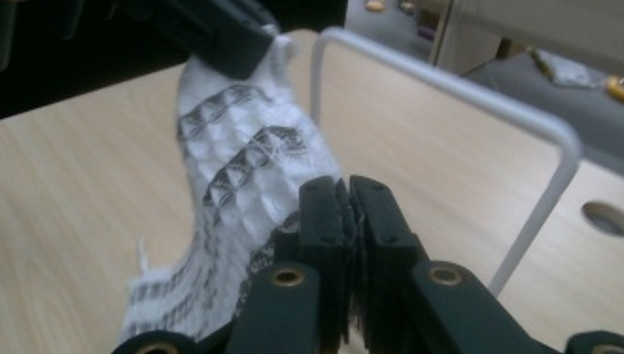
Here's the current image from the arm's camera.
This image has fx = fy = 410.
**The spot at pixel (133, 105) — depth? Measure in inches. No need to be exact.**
20 inches

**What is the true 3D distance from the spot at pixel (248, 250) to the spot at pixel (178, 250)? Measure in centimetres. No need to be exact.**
27 centimetres

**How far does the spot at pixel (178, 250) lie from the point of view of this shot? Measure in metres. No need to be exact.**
0.35 metres

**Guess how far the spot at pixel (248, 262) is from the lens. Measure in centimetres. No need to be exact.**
11 centimetres

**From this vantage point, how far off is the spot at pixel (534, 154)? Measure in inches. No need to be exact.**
19 inches

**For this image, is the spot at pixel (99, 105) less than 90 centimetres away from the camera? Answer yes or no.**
yes

